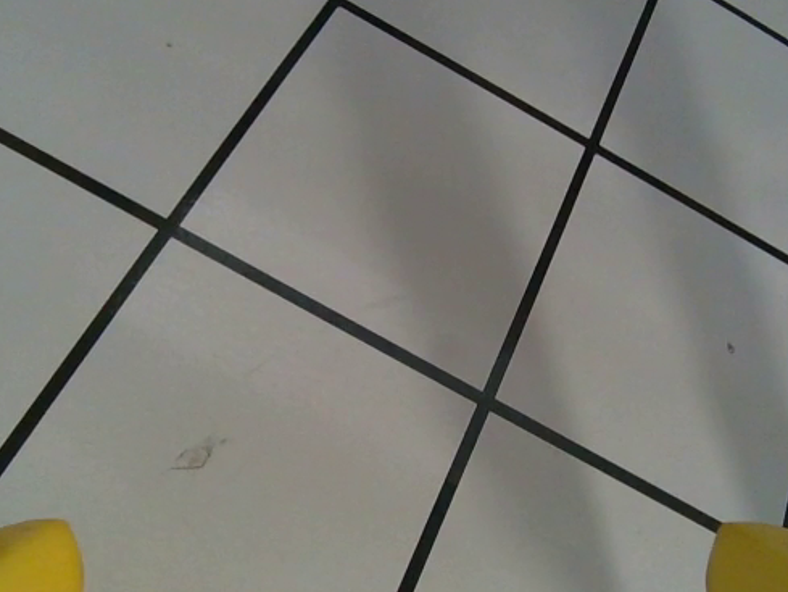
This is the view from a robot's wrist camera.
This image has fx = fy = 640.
How far would my fingertips travel in a straight line to get to the tile at (x=44, y=31)? [cm] Reply in plain English.
That's about 18.0 centimetres.
